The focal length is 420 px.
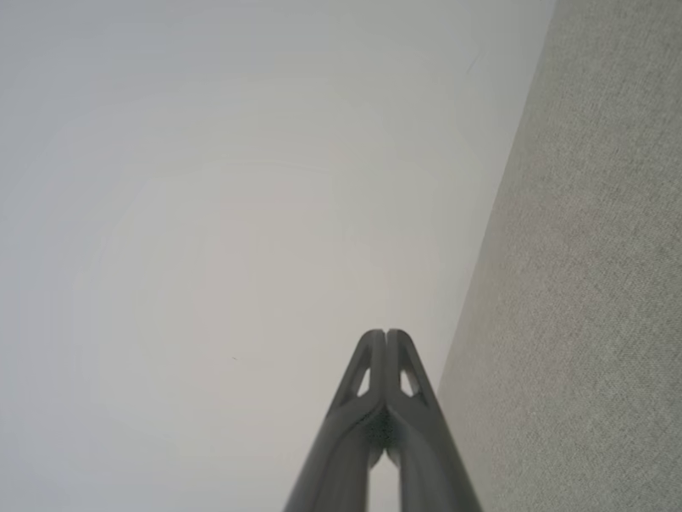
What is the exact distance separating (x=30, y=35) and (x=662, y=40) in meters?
0.54

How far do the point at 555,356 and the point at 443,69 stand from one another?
0.38 m

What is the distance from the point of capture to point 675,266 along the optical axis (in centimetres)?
15.3

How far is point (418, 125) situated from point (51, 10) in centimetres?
39.8

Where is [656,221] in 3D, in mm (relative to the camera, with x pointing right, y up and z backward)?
(135, 15, -165)

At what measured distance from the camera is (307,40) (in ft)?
1.53

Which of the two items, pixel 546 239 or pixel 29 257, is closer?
pixel 546 239

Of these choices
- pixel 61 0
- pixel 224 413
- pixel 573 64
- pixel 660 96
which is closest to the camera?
pixel 660 96

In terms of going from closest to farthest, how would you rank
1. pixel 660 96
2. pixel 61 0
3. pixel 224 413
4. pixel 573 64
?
pixel 660 96, pixel 573 64, pixel 61 0, pixel 224 413

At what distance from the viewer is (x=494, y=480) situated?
304 mm

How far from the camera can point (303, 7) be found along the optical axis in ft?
1.49

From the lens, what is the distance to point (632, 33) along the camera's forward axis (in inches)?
7.79

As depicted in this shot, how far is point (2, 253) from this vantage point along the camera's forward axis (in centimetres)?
54.3

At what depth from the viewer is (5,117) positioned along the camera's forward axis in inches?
18.59

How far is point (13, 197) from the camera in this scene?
514 mm

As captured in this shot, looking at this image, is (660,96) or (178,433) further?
(178,433)

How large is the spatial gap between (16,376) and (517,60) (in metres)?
0.81

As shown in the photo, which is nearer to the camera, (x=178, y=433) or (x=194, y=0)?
(x=194, y=0)

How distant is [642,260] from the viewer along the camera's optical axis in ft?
0.56

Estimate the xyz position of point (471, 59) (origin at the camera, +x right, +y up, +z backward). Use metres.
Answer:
(0.154, 0.232, -0.483)

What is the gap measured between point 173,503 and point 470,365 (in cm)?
65.5

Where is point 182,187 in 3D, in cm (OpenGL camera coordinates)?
(-19.3, 8.2, -52.8)

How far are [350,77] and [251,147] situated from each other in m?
0.14
